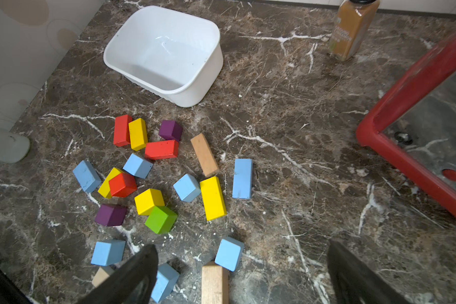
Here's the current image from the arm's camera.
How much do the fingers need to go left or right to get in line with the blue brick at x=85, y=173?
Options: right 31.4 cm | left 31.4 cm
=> left 31.4 cm
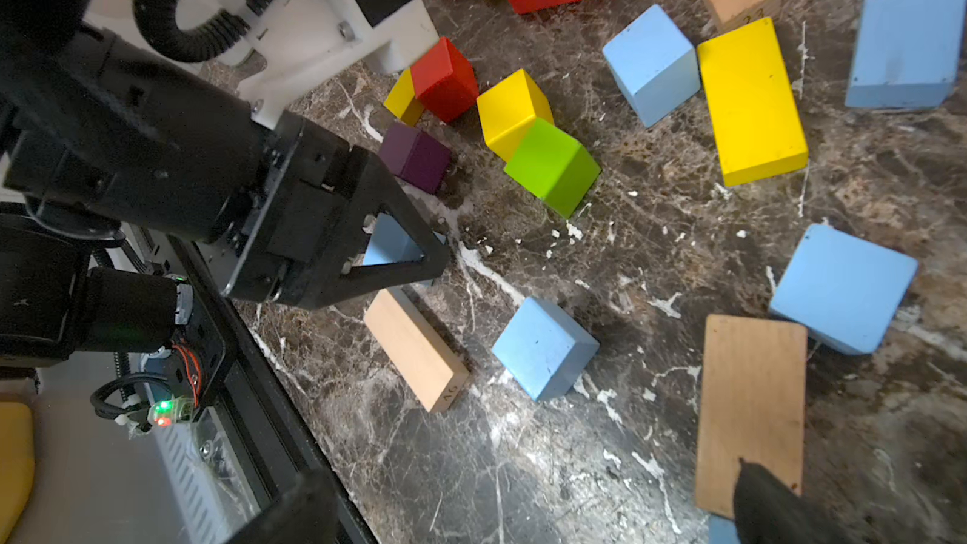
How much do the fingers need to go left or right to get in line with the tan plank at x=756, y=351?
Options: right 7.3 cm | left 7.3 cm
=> right 7.3 cm
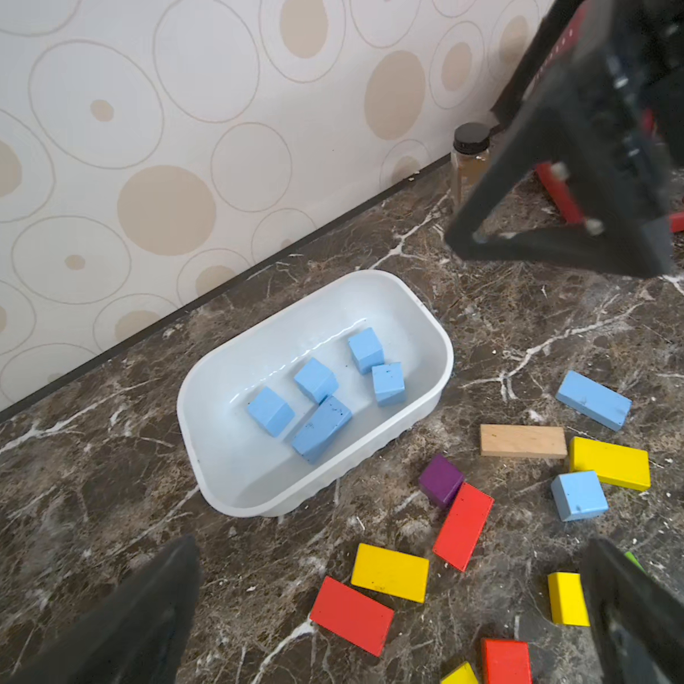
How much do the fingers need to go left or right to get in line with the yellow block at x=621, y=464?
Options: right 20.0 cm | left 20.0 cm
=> right 20.0 cm
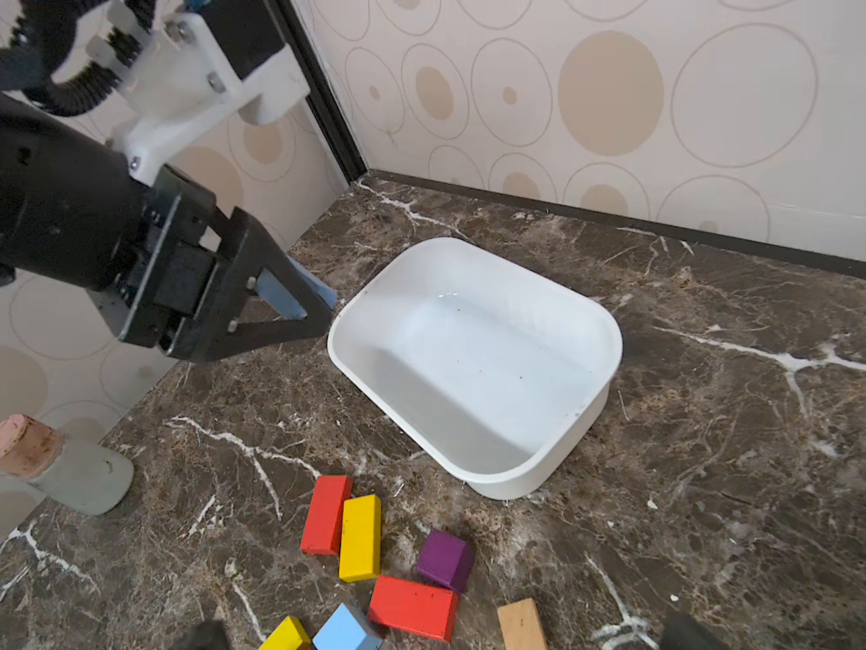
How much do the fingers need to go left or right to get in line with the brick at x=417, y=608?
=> left 2.0 cm
